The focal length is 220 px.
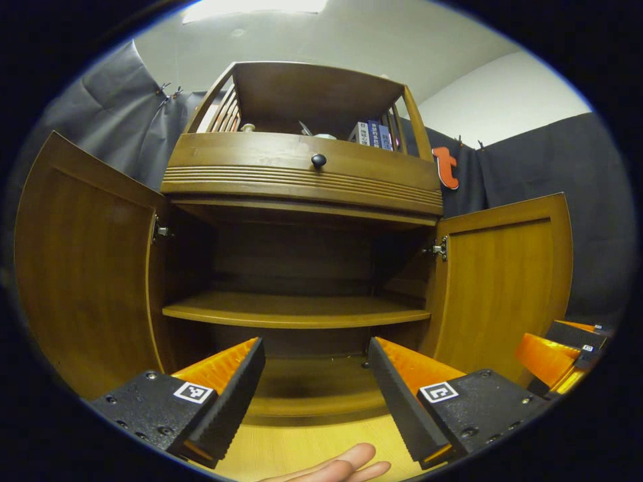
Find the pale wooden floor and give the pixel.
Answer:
[291,452]

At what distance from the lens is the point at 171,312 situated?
0.283m

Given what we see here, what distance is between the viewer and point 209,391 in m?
0.058

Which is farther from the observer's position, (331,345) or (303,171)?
(331,345)

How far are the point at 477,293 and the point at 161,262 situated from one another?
528 mm

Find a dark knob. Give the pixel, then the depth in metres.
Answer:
(318, 161), 0.323 metres

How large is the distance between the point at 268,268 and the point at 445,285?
0.521 m

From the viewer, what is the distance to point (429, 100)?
5.306ft

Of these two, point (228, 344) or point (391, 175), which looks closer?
point (391, 175)

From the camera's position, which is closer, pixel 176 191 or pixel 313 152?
pixel 176 191

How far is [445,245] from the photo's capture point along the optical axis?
350 mm

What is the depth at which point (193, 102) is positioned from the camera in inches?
24.49

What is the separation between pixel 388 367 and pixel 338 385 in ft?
1.805

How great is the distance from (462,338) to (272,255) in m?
0.582

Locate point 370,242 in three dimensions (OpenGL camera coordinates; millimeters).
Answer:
(167, -6, -722)

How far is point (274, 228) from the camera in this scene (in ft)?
2.204

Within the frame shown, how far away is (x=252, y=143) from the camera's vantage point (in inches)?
12.64

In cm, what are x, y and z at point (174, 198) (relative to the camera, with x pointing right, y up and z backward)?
(-24.4, 8.2, -28.9)

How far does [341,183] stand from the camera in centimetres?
33.9
